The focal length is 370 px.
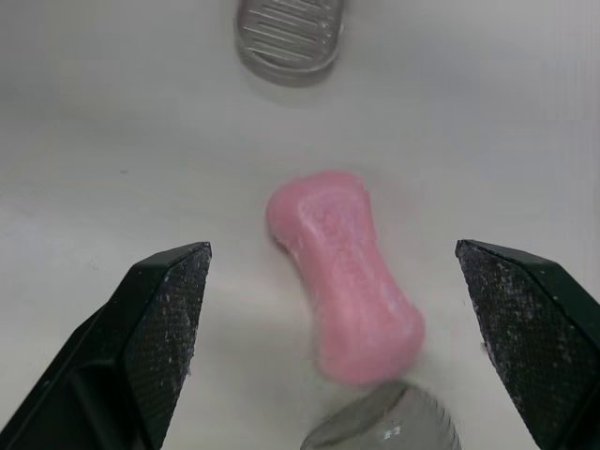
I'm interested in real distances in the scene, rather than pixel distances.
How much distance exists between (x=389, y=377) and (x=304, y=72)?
14.5 centimetres

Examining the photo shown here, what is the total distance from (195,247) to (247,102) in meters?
0.106

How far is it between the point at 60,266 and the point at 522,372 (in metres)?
0.151

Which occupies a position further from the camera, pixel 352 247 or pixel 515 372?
pixel 352 247

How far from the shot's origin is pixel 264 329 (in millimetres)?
149

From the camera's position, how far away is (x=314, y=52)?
0.186m

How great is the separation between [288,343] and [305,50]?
14.2 centimetres

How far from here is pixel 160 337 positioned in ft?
0.224

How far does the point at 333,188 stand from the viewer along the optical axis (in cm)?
15.8

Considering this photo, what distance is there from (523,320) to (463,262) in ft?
0.091

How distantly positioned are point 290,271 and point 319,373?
44 millimetres

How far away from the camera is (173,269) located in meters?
0.075

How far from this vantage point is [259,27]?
0.181 meters

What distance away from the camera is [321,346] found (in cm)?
14.3

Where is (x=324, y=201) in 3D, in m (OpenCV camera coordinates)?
(0.010, -0.010, 0.154)

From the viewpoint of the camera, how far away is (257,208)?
165 mm

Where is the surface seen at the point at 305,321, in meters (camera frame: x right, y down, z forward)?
(0.001, 0.041, 0.156)

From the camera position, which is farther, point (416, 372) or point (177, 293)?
point (416, 372)

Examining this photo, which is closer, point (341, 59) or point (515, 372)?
point (515, 372)

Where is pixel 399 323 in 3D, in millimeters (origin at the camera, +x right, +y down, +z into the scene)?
(39, 39, 145)

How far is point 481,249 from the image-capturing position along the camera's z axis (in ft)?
0.293
